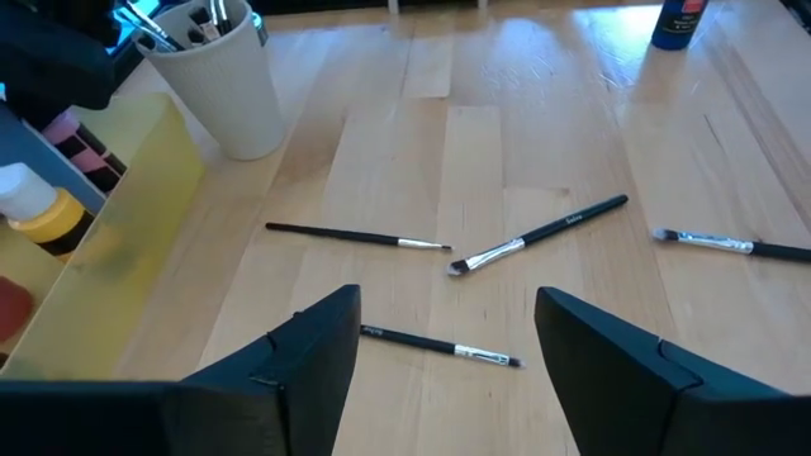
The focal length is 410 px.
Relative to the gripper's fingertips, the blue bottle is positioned 23.1 cm to the right, 10.6 cm up and 31.3 cm forward.
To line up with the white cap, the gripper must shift left.
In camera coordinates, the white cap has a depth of 22.3 cm.
